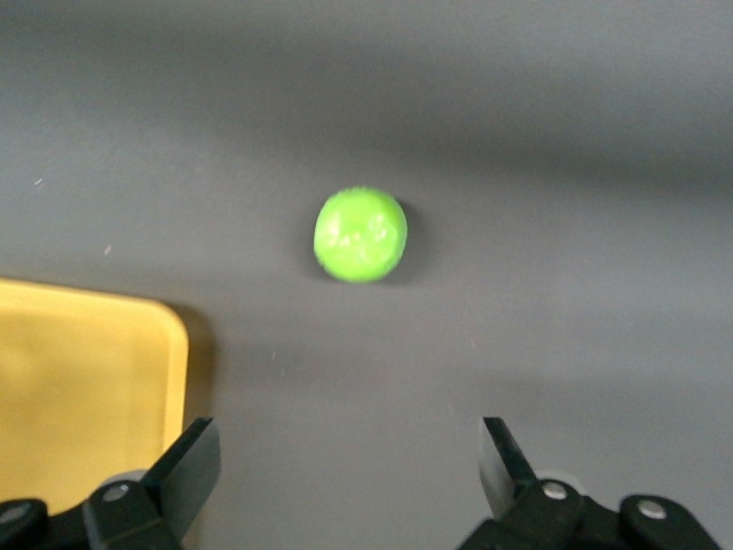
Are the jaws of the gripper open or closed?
The jaws of the gripper are open.
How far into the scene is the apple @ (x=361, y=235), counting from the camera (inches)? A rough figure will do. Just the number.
12
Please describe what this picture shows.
A shiny, bright green round object rests on a grey surface, with part of a yellow tray at the left and two dark gripper jaws at the bottom edge.
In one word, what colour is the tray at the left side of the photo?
Yellow
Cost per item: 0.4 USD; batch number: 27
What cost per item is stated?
0.4 USD
